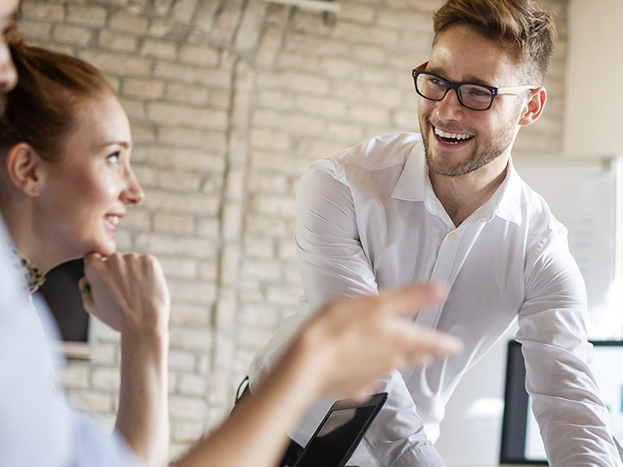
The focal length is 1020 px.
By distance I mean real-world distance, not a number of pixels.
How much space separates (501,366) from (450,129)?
2744 mm

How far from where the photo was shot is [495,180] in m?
2.13

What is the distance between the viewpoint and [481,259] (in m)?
2.05

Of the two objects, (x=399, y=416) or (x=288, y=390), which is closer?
(x=288, y=390)

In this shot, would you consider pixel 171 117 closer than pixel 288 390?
No

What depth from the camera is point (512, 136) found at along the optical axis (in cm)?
214

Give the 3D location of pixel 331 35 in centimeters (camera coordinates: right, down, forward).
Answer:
(11, -110, 574)

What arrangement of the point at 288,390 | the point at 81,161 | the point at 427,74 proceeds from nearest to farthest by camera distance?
the point at 288,390 → the point at 81,161 → the point at 427,74

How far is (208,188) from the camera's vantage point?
215 inches

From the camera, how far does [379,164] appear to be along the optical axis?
2.12m

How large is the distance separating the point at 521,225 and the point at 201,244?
3.48m

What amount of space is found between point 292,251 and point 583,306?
11.8 ft

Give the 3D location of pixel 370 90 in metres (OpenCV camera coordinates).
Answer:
(0.33, -0.80, 5.75)

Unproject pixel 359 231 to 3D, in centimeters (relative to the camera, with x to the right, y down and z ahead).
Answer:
(10, 0, 205)

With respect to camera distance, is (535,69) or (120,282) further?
(535,69)

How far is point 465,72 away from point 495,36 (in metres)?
0.10

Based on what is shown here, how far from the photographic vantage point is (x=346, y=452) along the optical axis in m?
1.36

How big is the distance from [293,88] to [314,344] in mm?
5047

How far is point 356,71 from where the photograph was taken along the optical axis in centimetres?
576

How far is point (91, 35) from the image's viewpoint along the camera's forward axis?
17.9 ft

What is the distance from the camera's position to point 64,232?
60.6 inches

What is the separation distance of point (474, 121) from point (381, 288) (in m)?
0.39

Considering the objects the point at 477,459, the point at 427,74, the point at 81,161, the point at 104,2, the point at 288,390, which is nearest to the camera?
the point at 288,390
